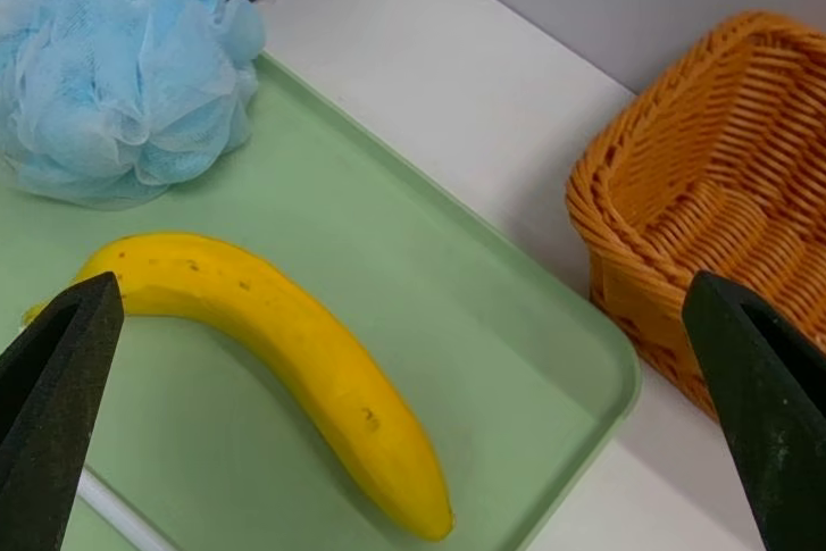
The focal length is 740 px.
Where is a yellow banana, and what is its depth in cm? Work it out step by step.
Position in the image: (186, 275)
Edge pixels: (126, 238), (441, 474)
Size in pixels = √((441 - 126)² + (474 - 238)²) = 394 px
Physical size ≈ 16.3 cm
Distance from the camera = focal length × physical size / size in pixels = 740 × 16.3 / 394 = 30.6 cm
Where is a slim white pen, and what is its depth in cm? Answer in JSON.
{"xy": [96, 497], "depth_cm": 28.7}
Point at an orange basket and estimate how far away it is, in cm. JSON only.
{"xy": [782, 173], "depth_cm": 39.2}
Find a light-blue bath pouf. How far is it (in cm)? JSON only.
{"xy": [96, 74], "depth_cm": 28.3}
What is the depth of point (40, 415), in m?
0.087
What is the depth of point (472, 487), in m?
0.314
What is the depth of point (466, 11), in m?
0.471
